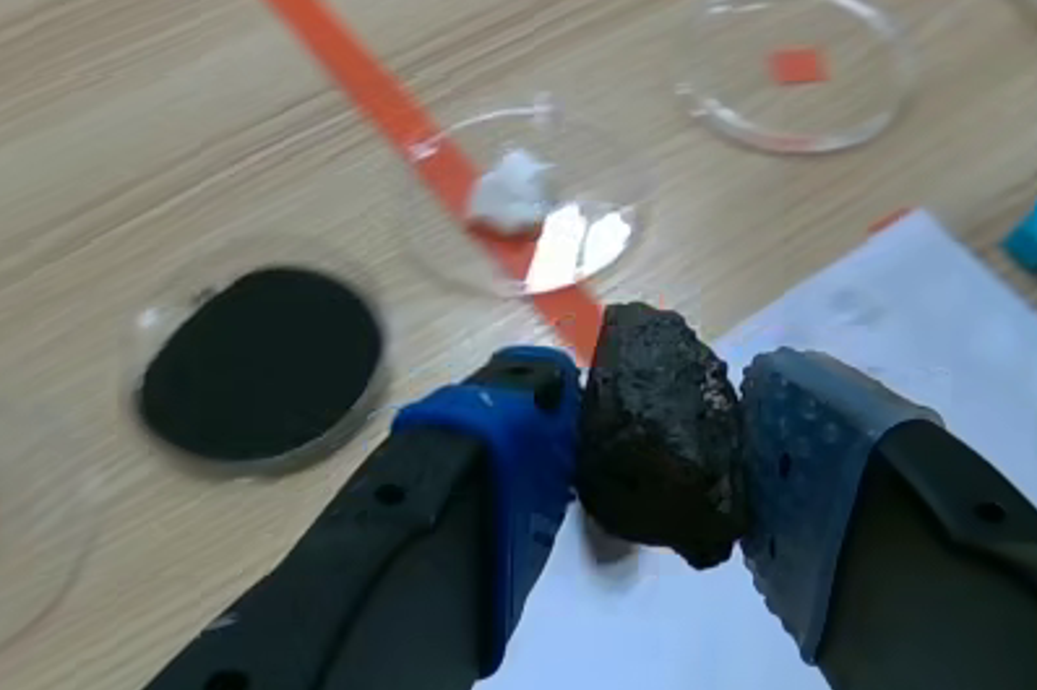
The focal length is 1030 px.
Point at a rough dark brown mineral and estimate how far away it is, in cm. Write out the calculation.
Pixel: (657, 459)
Endpoints: (579, 434), (741, 434)
Size in the image = 741 − 579 = 162 px
Real size ≈ 2.1 cm
Distance from the camera = focal length × real size / size in the image = 1030 × 2.1 / 162 = 13.4 cm
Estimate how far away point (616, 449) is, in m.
0.135
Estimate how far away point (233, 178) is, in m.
0.389
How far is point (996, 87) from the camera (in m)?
0.403
